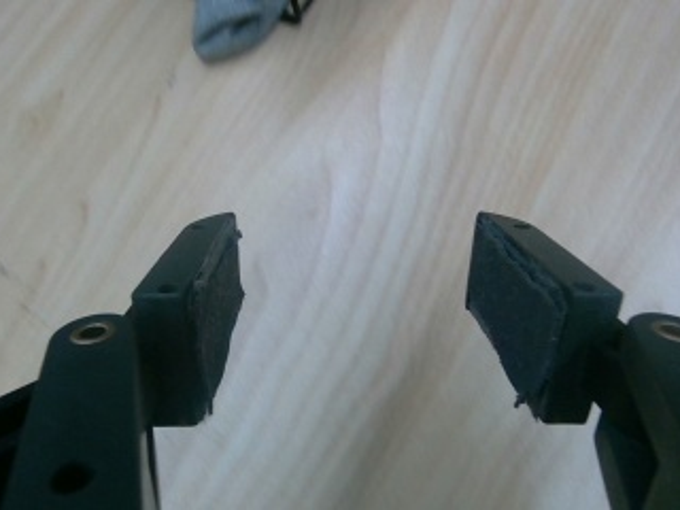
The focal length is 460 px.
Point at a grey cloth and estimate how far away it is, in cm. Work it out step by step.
Pixel: (234, 22)
Edge pixels: (194, 30), (270, 30)
Size in the image = 270 − 194 = 76 px
Actual size ≈ 3.7 cm
Distance from the camera = focal length × actual size ÷ size in the image = 460 × 3.7 ÷ 76 = 22.4 cm
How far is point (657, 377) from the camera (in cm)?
6.2
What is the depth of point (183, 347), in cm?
7.7
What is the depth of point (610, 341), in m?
0.077
